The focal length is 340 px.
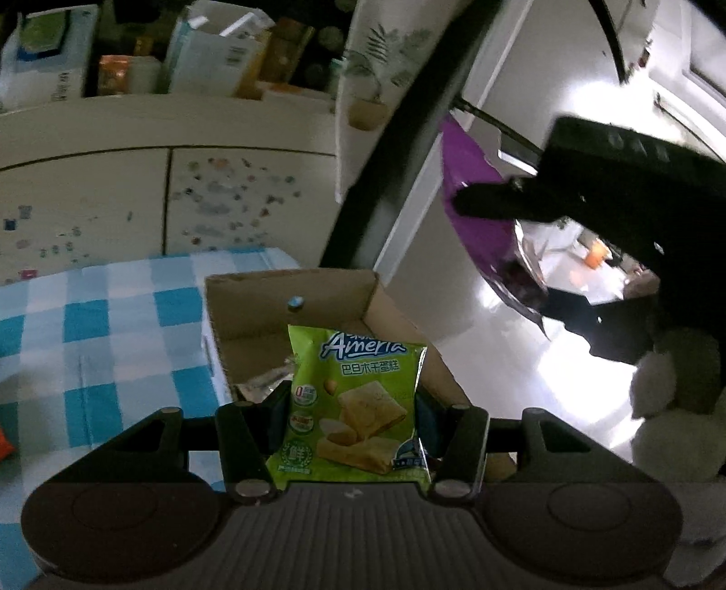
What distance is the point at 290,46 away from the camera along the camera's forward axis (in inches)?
13.01

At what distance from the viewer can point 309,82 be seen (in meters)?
0.393

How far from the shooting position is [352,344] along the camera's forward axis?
14.4 centimetres

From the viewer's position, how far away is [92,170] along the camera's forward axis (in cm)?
24.5

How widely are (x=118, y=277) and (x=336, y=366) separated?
0.326 metres

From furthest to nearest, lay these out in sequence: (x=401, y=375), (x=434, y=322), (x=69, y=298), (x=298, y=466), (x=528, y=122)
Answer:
(x=434, y=322), (x=528, y=122), (x=69, y=298), (x=401, y=375), (x=298, y=466)

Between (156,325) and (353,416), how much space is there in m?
0.268

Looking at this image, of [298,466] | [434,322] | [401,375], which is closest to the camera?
[298,466]

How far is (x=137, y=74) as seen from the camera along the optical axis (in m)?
0.222

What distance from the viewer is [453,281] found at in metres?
0.675

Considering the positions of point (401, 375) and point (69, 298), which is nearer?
point (401, 375)

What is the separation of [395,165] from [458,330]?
0.568m

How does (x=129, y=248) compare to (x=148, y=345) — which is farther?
(x=129, y=248)

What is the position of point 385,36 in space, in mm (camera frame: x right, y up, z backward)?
(37, 316, -292)

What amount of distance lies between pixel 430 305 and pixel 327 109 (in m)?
0.450

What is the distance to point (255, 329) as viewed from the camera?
0.322 meters

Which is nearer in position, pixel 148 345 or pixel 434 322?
pixel 148 345

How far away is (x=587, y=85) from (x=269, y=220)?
66.4 centimetres

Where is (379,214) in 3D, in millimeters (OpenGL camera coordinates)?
(44, 163, -554)

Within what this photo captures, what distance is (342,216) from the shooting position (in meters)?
0.614

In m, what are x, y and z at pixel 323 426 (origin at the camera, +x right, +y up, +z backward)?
(-0.011, -0.043, -0.121)

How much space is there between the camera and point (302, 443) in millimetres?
117

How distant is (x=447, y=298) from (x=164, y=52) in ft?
2.217
